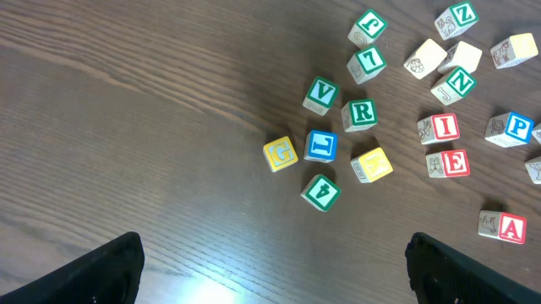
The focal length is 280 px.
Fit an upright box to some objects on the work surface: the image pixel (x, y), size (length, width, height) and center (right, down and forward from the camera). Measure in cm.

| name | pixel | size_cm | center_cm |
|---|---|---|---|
| plain wooden block | [499, 225] | [3.2, 3.0, 3.0] | [26.5, 8.6, 31.2] |
| plain wooden block | [374, 165] | [3.3, 3.1, 3.1] | [11.4, 1.7, 31.6] |
| plain wooden block | [449, 163] | [3.3, 2.9, 3.0] | [20.6, 1.5, 32.0] |
| plain wooden block | [360, 115] | [3.4, 3.2, 3.0] | [10.4, -4.1, 32.5] |
| plain wooden block | [321, 95] | [3.4, 3.1, 3.0] | [5.9, -6.4, 32.6] |
| plain wooden block | [443, 127] | [3.2, 3.2, 3.1] | [19.9, -2.6, 32.6] |
| plain wooden block | [510, 129] | [3.7, 3.6, 3.0] | [28.6, -2.5, 32.9] |
| plain wooden block | [366, 64] | [3.4, 3.3, 3.1] | [11.6, -10.4, 33.4] |
| plain wooden block | [454, 86] | [3.4, 3.4, 3.0] | [22.3, -8.0, 33.5] |
| plain wooden block | [427, 58] | [3.2, 3.1, 3.1] | [19.0, -11.4, 33.8] |
| plain wooden block | [464, 55] | [3.4, 3.1, 3.1] | [23.4, -11.2, 34.0] |
| plain wooden block | [369, 27] | [3.3, 3.3, 3.1] | [12.0, -14.9, 34.1] |

